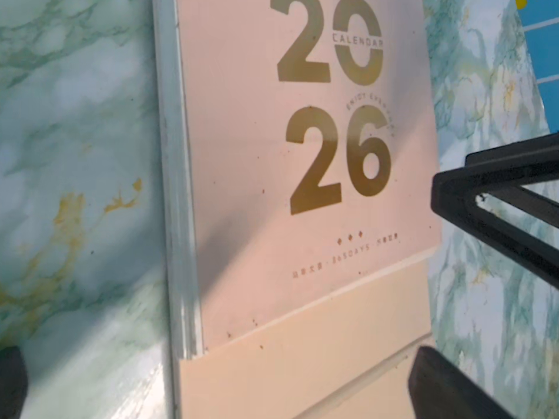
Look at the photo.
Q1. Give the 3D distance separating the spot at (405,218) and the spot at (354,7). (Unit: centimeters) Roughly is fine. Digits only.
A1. 9

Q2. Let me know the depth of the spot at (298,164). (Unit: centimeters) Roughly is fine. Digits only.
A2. 15

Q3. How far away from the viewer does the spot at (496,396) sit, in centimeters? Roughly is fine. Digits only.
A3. 30

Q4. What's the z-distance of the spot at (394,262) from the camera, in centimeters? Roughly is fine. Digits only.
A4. 20

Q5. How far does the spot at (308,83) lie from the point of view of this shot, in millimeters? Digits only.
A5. 149

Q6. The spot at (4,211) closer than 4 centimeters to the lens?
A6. No

